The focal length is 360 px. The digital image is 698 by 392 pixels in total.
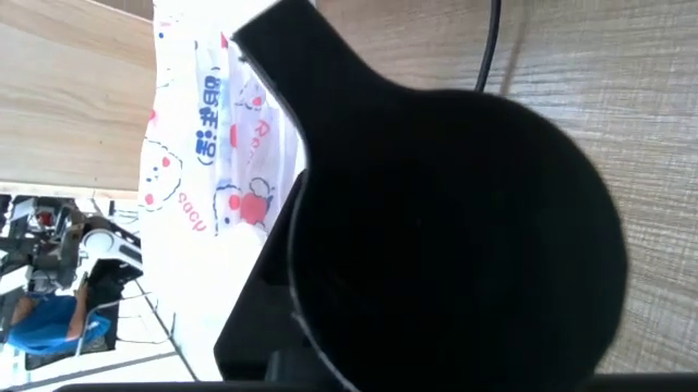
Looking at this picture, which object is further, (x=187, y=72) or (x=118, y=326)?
(x=118, y=326)

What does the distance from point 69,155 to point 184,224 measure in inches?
16.15

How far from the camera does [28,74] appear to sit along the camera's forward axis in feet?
1.829

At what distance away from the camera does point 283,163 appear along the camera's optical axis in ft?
1.218

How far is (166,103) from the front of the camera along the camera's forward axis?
0.387 m

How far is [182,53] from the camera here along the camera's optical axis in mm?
385

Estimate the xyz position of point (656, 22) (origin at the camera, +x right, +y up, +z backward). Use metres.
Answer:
(0.134, 0.075, -0.155)

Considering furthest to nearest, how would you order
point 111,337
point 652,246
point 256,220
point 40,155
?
point 111,337
point 40,155
point 256,220
point 652,246

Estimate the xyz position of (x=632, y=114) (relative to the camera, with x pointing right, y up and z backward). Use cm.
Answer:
(12.6, 3.5, -15.8)

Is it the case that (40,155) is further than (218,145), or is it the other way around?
(40,155)

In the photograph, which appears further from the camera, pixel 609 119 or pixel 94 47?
pixel 94 47

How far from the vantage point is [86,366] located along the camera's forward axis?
2244 mm

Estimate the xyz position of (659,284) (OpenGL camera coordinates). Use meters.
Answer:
(0.128, -0.038, -0.146)

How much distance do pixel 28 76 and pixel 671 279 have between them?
78.9cm

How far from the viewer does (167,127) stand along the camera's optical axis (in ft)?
1.247

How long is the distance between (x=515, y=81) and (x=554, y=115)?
0.031 metres

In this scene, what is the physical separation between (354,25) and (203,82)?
0.196m

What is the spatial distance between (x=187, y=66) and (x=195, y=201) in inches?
5.99

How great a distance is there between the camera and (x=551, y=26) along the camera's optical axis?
188 millimetres

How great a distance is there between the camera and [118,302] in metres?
2.420

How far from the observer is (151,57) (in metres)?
0.636

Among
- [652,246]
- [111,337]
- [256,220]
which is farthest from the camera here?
[111,337]

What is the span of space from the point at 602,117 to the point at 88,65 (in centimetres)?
72.3
